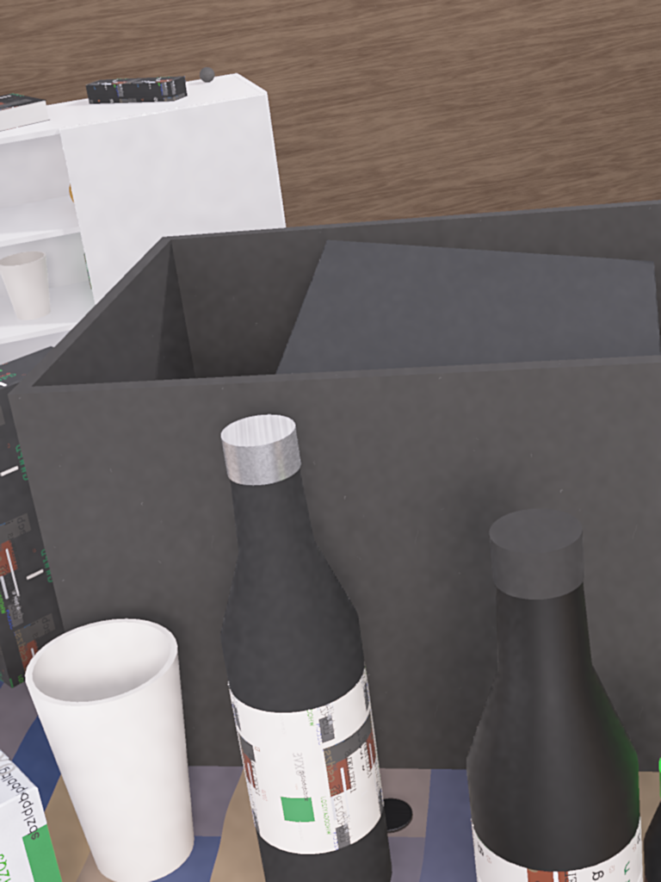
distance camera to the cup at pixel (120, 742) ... 599 mm
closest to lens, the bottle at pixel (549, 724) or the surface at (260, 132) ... The bottle at pixel (549, 724)
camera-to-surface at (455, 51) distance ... 4064 mm
